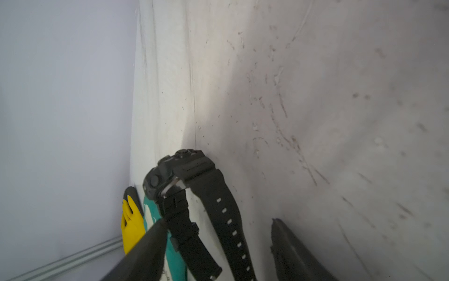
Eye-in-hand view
the yellow glove located at column 133, row 228 left-right relation to gripper = Left.
camera depth of the yellow glove located at column 133, row 228 = 348 mm.
distance from camera to the black watch located at column 186, row 170 = 106 mm.
the black watch located at column 186, row 170 sideways correction = Left: 23 mm.
EE vertical move in image to aim at the yellow glove located at column 133, row 228 = Down.
